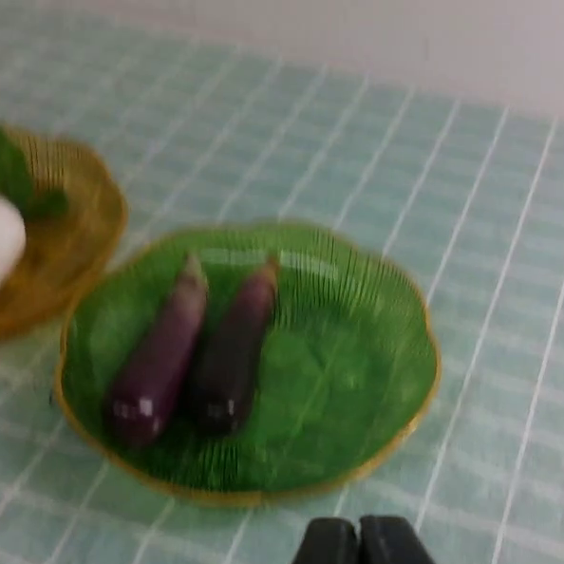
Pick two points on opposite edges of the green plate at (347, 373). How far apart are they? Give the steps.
Actual span ≈ 24.7 cm
Opposite edges: (56, 375), (439, 353)
Apparent span = √((439 - 56)² + (375 - 353)²) = 384 px
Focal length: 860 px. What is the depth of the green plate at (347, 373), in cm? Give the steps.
Distance = focal length × actual span / apparent span = 860 × 24.7 / 384 = 55.3 cm
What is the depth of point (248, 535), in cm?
50.6
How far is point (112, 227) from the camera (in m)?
0.653
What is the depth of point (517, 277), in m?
0.682
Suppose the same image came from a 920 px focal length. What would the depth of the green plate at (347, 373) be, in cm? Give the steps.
Distance = focal length × actual span / apparent span = 920 × 24.7 / 384 = 59.2 cm
